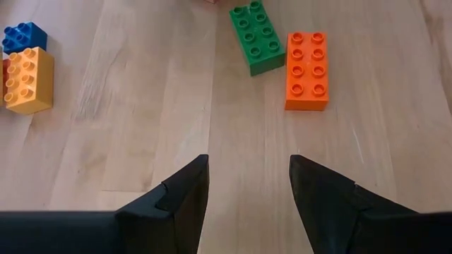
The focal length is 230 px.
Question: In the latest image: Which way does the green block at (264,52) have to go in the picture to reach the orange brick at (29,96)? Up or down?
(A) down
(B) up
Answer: (A) down

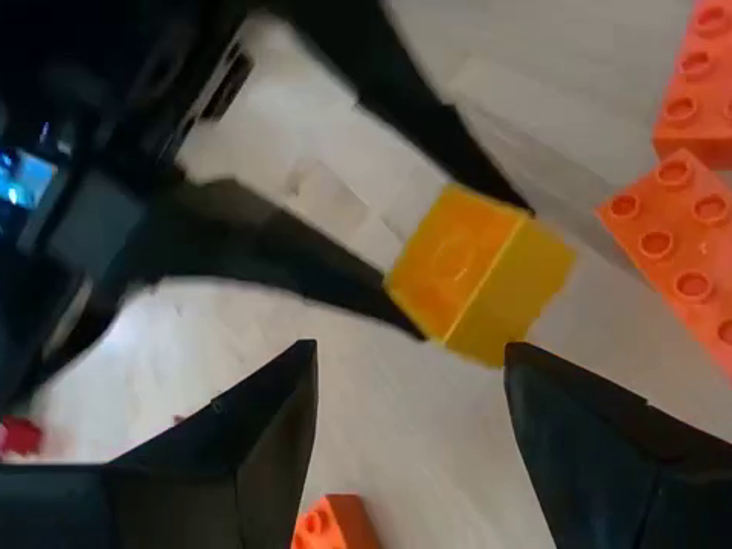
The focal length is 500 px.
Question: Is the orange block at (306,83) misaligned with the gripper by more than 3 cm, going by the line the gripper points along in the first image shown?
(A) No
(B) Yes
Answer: (B) Yes

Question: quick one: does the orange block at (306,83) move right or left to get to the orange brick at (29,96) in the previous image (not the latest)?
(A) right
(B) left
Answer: (B) left

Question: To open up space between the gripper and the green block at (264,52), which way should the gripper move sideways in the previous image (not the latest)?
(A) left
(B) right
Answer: (A) left

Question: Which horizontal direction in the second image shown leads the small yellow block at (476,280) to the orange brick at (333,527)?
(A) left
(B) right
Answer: (A) left

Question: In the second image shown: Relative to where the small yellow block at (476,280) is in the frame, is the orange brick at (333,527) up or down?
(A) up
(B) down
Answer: (B) down

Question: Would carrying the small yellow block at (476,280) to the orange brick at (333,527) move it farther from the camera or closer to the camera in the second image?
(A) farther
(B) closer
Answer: (A) farther

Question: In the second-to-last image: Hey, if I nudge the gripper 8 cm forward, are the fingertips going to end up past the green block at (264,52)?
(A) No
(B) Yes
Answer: (A) No

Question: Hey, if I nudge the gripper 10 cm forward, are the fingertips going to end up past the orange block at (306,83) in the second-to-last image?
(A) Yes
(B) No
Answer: (A) Yes

